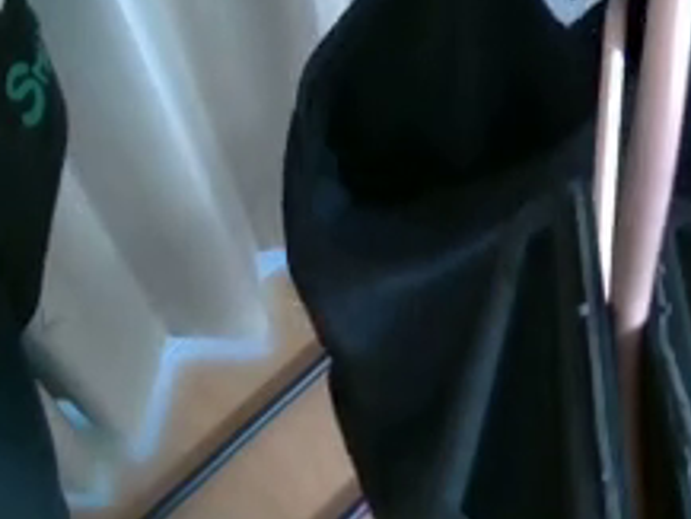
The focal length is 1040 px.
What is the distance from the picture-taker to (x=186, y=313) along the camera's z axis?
4.103 feet

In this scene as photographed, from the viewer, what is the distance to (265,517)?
1210 mm

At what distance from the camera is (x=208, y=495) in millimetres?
1231

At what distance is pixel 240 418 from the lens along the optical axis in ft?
4.194

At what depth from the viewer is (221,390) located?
1.301m

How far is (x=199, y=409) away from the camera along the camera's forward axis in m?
1.292
